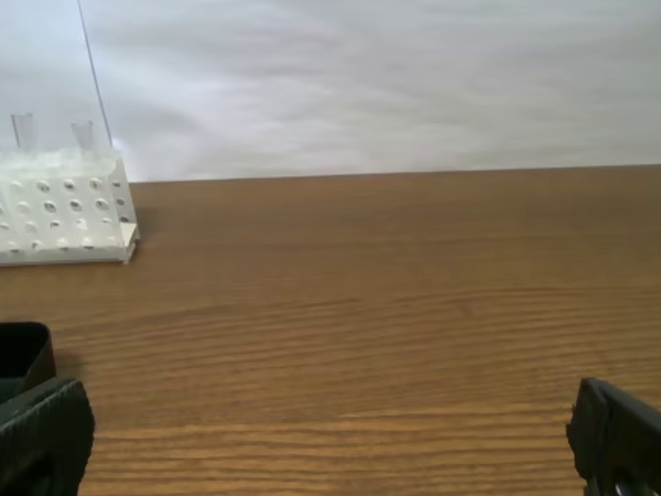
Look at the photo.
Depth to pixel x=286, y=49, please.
55.0 centimeters from the camera.
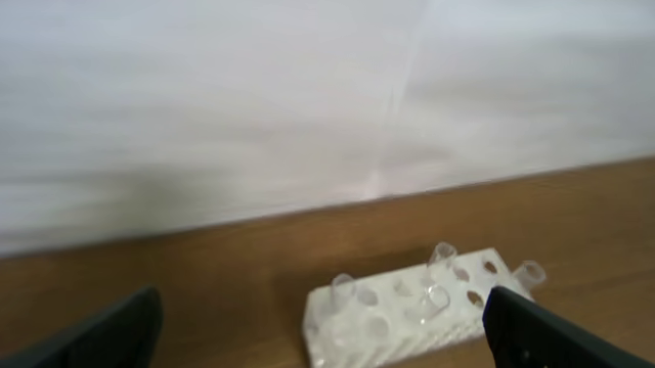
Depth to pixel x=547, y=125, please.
42.2 centimeters from the camera.
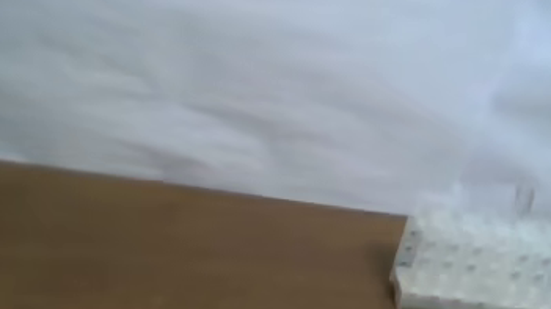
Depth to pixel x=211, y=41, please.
57.4 centimeters from the camera.
